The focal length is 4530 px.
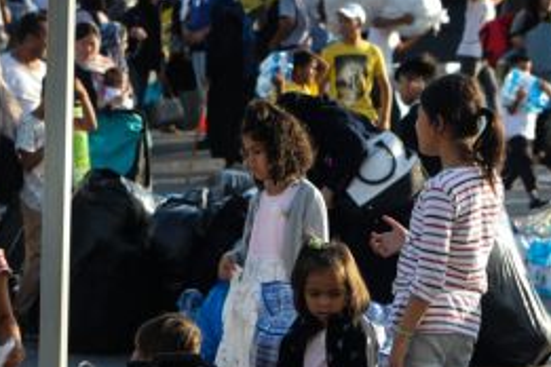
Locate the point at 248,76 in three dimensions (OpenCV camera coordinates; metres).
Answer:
(-0.22, -0.86, 36.71)

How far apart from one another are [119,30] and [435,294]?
69.8ft

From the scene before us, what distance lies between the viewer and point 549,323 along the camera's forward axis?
22.4m

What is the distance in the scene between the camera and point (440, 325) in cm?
1435

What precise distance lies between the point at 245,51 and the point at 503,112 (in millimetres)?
3119

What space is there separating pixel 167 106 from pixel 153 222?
17391 mm

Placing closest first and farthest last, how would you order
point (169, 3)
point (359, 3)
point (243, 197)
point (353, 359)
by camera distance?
point (353, 359), point (243, 197), point (359, 3), point (169, 3)

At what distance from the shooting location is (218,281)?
21.4 metres

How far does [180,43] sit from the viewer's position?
41137 mm

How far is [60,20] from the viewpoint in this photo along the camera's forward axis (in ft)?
35.1

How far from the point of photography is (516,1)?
43256 mm

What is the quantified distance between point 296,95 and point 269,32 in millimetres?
17499

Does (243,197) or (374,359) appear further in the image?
(243,197)

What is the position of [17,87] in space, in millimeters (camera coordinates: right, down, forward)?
(-1423, -531, 25001)

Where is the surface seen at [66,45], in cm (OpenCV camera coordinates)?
(-49, -33, 1071)

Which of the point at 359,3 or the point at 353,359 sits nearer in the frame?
the point at 353,359

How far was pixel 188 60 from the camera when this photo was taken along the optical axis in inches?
1602

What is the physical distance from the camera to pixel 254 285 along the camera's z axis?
57.9ft

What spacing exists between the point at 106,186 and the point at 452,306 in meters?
9.42

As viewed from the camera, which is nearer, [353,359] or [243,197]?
[353,359]

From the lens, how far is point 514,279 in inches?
870

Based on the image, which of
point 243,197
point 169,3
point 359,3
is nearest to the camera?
point 243,197

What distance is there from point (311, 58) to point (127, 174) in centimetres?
137
